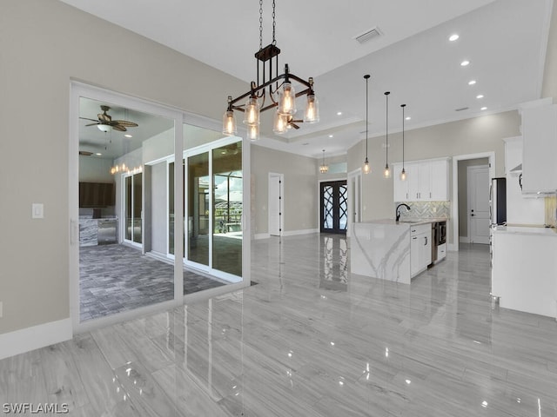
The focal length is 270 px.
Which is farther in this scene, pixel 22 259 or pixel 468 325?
pixel 468 325

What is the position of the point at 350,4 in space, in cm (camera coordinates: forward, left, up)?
(251, -66, 187)

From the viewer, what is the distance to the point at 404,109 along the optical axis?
6.52 meters

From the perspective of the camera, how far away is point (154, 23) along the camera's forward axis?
275 cm

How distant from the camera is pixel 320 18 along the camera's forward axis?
2695 millimetres

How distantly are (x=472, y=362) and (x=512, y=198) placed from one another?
11.9 feet

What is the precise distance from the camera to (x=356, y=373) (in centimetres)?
198

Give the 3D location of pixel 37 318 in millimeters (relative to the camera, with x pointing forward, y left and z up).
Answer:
(2338, 2055, -940)

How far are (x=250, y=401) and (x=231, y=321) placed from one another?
4.05ft

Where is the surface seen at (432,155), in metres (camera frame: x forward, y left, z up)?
(7.38, -4.14, 1.44)

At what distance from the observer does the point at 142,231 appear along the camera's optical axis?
12.2ft

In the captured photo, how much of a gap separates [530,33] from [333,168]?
833cm

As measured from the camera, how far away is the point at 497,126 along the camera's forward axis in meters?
6.45

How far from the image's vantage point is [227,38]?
3.01 m

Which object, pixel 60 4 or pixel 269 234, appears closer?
pixel 60 4

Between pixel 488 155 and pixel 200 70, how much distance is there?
682 centimetres

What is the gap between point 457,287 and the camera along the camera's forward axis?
3998 millimetres

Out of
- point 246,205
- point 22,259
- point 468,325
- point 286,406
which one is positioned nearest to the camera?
point 286,406

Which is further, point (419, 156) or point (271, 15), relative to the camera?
point (419, 156)

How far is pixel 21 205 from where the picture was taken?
2.28 metres

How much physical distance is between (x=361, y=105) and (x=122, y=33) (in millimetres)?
4925

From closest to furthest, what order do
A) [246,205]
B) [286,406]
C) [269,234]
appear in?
[286,406]
[246,205]
[269,234]

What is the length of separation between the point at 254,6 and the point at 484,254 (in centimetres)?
739
